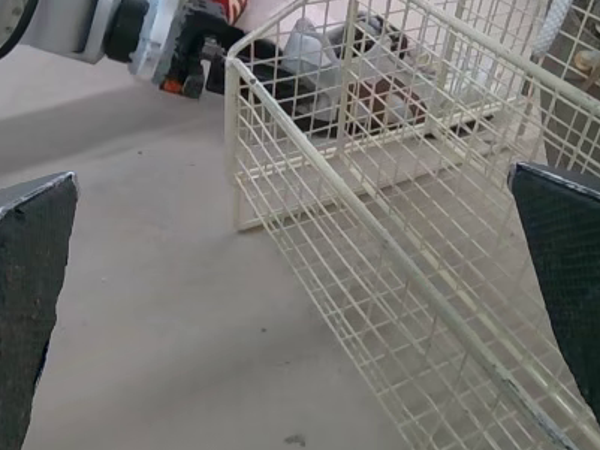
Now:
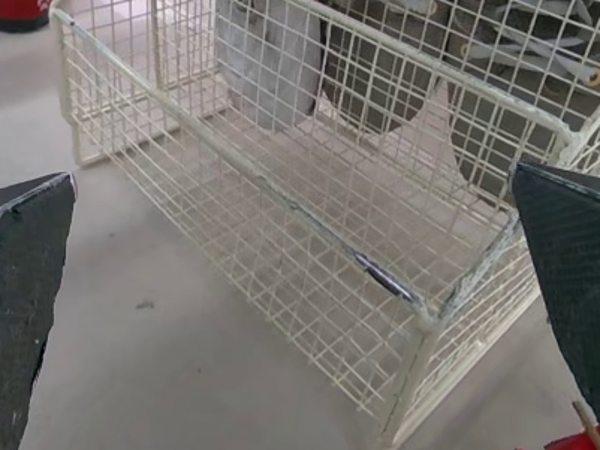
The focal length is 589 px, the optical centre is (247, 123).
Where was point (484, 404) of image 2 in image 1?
out of view
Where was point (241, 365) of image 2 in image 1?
out of view
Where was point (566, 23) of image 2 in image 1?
out of view
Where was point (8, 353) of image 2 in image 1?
on the gripper
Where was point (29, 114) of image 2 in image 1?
[189, 153]
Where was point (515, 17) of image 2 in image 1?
out of view
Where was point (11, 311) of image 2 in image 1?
on the gripper
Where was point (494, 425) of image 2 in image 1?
out of view
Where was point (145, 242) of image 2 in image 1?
[303, 349]
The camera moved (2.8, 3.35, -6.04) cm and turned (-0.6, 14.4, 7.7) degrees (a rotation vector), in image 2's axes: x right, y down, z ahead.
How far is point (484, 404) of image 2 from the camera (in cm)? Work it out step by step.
Match in image 1: out of view, so can't triangulate
Estimated depth ~ 25.6 cm
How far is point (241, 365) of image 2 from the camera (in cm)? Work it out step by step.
Match in image 1: out of view, so can't triangulate
Estimated depth ~ 26.7 cm
